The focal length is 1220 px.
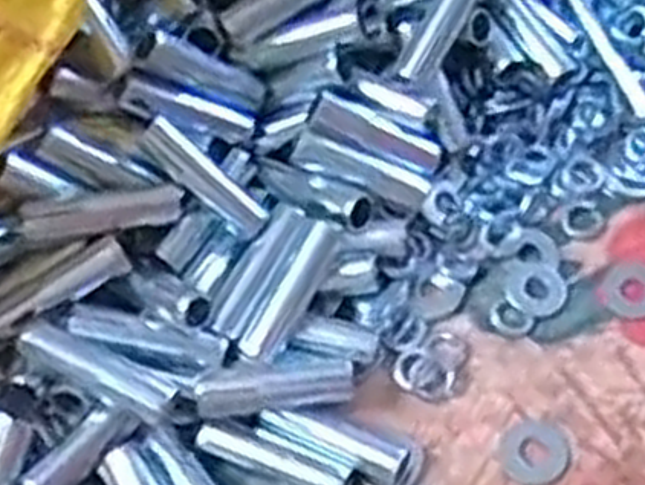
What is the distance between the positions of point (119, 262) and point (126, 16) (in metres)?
0.079

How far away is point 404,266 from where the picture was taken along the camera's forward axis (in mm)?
365

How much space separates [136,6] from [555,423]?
17.5 centimetres

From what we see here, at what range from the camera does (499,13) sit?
38.8cm

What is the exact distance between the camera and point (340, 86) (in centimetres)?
37.0

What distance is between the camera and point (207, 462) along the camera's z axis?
337mm

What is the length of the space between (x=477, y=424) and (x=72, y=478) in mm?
111

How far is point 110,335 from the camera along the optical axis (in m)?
0.336

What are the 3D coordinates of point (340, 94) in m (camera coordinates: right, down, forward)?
(0.005, -0.045, 0.370)

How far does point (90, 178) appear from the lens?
35.1cm

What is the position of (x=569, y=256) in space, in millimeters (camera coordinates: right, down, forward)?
(77, 4, 376)

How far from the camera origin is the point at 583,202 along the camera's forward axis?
381mm

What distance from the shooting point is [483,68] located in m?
0.388

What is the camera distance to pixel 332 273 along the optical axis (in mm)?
354

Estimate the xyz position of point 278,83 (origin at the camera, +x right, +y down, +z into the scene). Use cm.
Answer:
(-1.3, -4.9, 37.5)

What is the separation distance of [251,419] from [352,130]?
90 millimetres

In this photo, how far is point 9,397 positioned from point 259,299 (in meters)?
0.071
